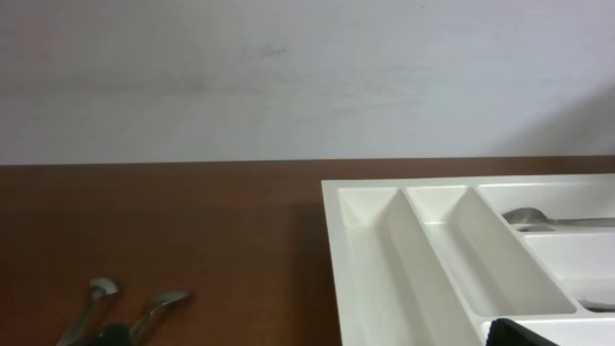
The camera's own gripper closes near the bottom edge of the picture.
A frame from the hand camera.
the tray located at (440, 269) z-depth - 31.0 centimeters
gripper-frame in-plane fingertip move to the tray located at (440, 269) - 10.7 centimeters to the right; 10.9 centimeters down
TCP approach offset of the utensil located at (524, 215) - 32.0 centimeters
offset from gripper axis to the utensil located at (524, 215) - 25.0 centimeters to the right; 12.7 centimeters down
